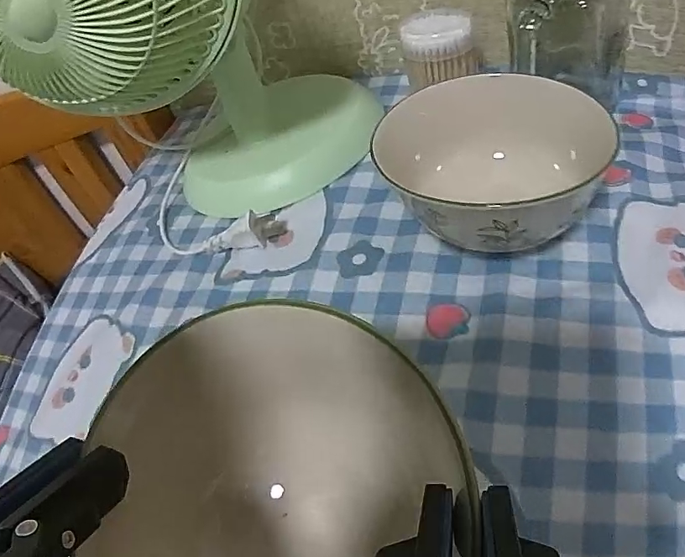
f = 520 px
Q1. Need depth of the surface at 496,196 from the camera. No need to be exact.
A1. around 28 cm

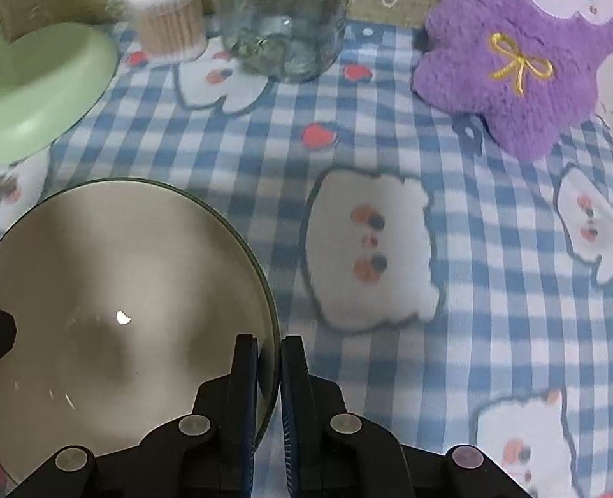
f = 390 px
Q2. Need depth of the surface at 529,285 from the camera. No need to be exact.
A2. around 22 cm

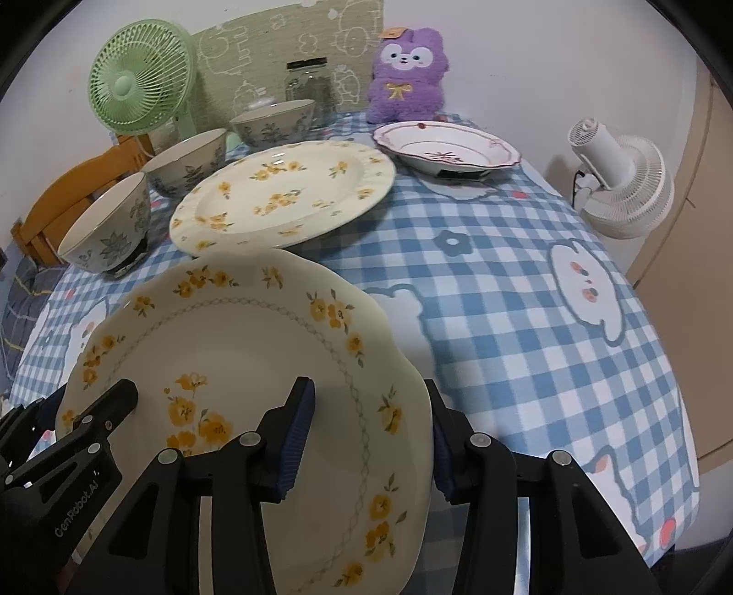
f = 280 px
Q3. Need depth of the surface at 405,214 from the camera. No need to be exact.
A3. around 22 cm

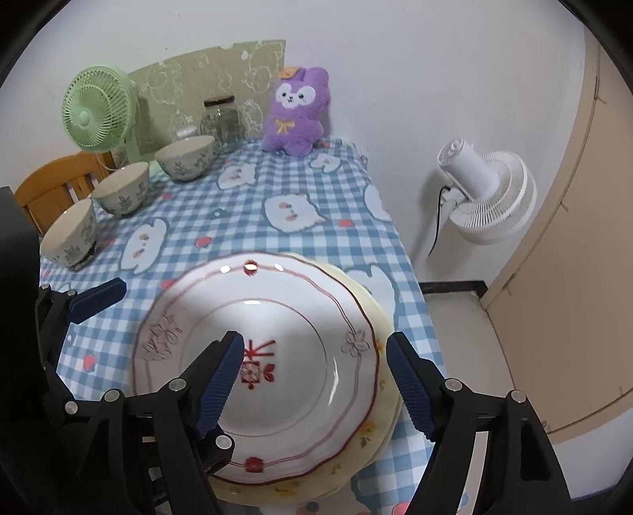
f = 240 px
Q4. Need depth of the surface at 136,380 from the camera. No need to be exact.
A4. around 13 cm

